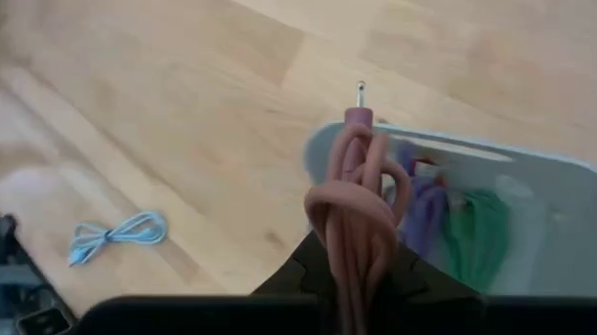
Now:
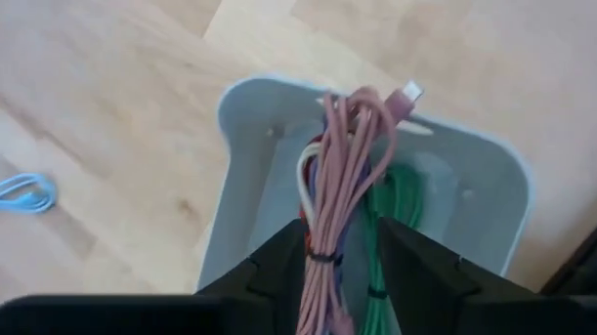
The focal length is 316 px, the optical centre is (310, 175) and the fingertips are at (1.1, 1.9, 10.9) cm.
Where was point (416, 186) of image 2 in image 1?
[501, 210]
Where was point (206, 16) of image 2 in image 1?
[283, 67]
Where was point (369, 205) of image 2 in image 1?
[448, 231]
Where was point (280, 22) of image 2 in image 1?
[351, 66]
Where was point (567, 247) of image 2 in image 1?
out of view
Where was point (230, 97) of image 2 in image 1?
[315, 141]
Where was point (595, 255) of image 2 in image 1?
out of view
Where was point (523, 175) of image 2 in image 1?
out of view
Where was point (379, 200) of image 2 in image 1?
[458, 226]
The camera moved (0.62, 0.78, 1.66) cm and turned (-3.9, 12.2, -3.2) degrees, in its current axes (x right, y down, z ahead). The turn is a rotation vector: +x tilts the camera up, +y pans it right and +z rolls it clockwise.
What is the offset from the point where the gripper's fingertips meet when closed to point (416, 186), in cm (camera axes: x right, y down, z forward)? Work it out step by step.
Same point in image 1: (501, 210)
Lens distortion: small, but the shift is too small to rely on once the turn is undone
Depth ~ 19.1 cm
Right of the camera = (x - centre x) * depth / focal length = (416 - 310) * 19.1 / 316 = 6.4 cm
Down from the camera = (y - centre y) * depth / focal length = (186 - 175) * 19.1 / 316 = 0.7 cm
From the fingertips = (right, down, depth) - fingertips = (6.4, 0.7, 19.1) - (1.1, 1.9, 10.9) = (5.3, -1.2, 8.2) cm
Between the fingers? no
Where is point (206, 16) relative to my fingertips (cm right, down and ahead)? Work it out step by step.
Same point in image 1: (283, 67)
Lens distortion: small, but the shift is too small to rely on once the turn is undone
Depth ~ 23.1 cm
Right of the camera ~ -7.7 cm
Down from the camera ~ -11.8 cm
From the fingertips = (right, down, depth) - fingertips = (-7.7, -11.8, 23.1) - (1.1, 1.9, 10.9) = (-8.8, -13.7, 12.2) cm
Between the fingers? no
